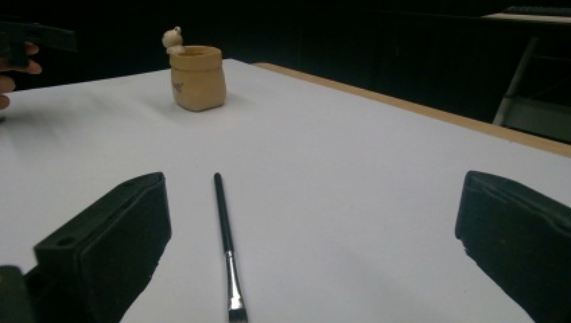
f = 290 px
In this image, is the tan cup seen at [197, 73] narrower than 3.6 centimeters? no
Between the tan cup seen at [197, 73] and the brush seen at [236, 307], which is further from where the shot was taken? the tan cup
